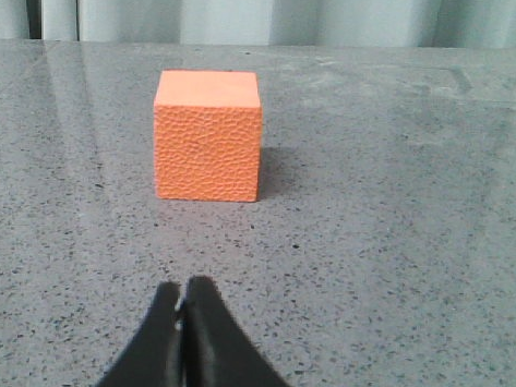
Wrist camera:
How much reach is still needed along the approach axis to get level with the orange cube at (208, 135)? 0.188 m
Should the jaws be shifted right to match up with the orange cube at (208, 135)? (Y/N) Y
